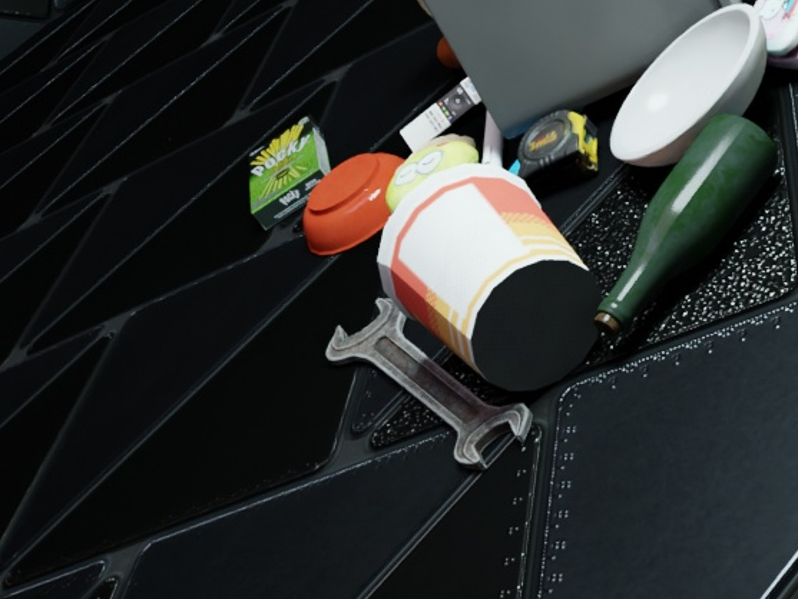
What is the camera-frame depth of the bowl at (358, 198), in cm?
120.5
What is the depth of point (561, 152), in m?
1.04
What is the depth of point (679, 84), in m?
0.96
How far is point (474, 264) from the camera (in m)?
0.81
